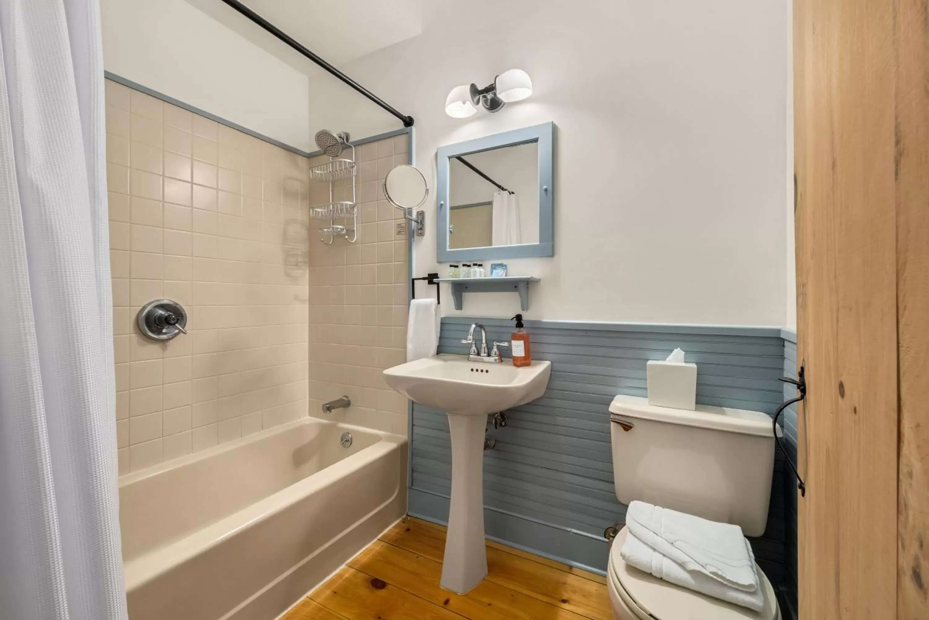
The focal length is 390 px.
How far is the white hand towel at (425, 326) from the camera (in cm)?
184.6
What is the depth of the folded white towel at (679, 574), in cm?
93.0
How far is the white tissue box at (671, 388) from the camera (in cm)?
131.7
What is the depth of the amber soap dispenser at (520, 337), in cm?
162.8
